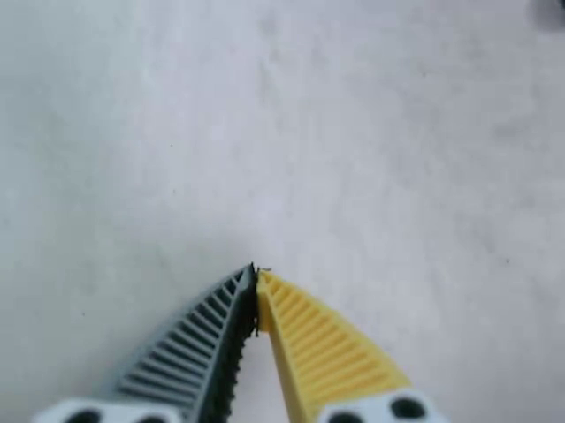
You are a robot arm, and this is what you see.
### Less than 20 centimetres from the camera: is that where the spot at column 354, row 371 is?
yep

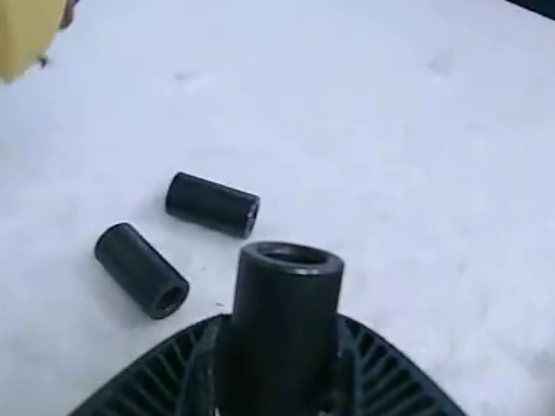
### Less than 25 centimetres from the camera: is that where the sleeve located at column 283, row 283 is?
yep

